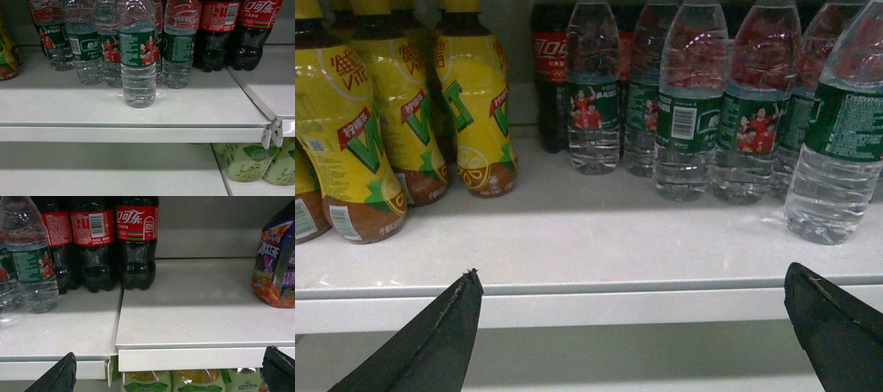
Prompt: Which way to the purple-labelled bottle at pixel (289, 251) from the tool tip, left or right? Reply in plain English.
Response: Confirmed: right.

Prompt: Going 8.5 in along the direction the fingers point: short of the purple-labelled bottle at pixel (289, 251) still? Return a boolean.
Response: true

